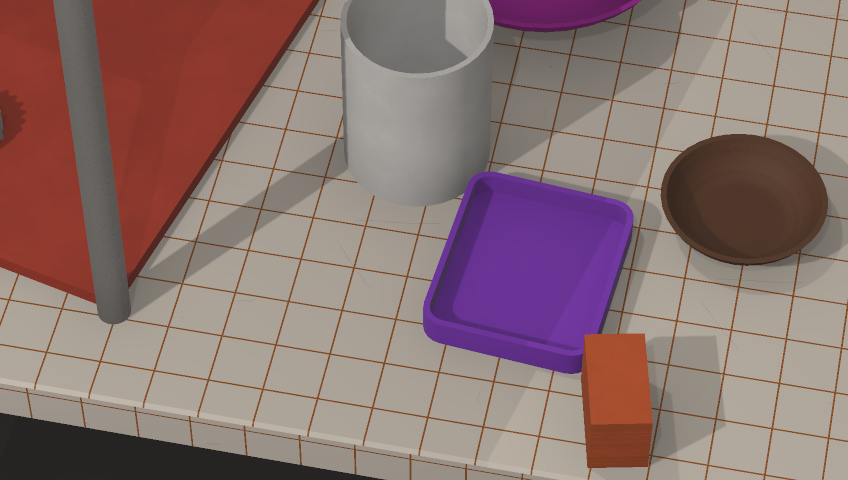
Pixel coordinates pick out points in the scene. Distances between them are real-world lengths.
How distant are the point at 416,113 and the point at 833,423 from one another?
254 millimetres

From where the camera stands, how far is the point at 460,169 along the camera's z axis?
147.7 centimetres

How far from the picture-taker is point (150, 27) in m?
1.554

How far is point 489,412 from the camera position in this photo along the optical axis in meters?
1.409

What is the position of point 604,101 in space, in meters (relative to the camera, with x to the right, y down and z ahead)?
(0.096, -0.073, 1.534)

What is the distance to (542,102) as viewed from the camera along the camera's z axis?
5.030ft

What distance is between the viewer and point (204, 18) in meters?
1.559

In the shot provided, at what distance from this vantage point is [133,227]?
4.821 ft

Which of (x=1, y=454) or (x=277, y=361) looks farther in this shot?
(x=1, y=454)

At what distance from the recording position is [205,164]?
58.98 inches

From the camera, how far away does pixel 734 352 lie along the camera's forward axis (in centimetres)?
143.2

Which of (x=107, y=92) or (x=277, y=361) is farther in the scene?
(x=107, y=92)

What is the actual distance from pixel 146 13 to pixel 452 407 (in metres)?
0.301

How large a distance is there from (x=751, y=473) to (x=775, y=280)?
0.118m

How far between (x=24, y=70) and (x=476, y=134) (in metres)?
0.251

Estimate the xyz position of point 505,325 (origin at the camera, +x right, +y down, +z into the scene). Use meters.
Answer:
(0.041, 0.042, 1.438)
